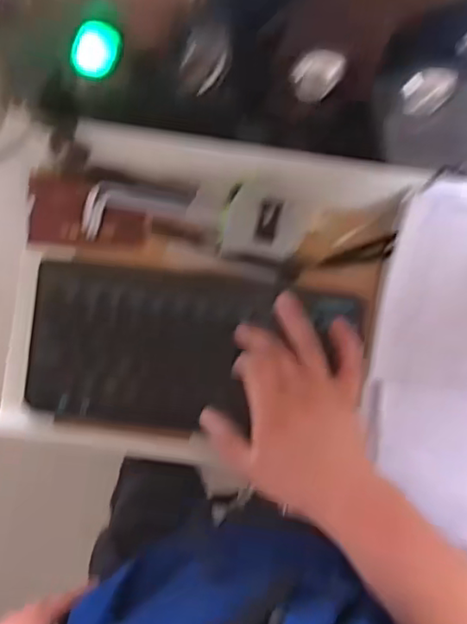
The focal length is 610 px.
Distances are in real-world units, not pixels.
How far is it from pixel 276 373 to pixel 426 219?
193mm

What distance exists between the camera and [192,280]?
1.729ft

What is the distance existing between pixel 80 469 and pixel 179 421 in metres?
0.948

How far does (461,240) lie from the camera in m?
0.528

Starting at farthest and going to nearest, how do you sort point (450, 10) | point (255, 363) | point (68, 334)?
point (450, 10) → point (68, 334) → point (255, 363)

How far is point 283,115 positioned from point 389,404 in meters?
0.278

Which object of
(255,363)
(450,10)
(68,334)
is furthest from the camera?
(450,10)

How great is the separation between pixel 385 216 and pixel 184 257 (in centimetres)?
18.3

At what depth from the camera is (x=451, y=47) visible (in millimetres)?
597

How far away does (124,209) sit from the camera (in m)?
0.539

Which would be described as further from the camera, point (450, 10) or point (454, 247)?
point (450, 10)

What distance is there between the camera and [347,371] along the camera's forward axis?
478mm

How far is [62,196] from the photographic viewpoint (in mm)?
534

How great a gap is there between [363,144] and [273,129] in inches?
4.15

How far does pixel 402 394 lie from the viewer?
0.535 meters

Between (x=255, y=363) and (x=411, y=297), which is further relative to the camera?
(x=411, y=297)

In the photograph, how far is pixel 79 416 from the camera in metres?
0.527

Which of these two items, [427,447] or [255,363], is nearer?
[255,363]

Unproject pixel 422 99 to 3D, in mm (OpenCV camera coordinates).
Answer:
(123, -138, 411)

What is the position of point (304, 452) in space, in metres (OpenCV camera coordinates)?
(0.051, 0.101, 0.436)

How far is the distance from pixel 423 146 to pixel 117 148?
0.974 feet

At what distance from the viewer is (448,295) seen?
0.535 meters

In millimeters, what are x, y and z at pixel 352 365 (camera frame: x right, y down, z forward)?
(93, 42, 480)
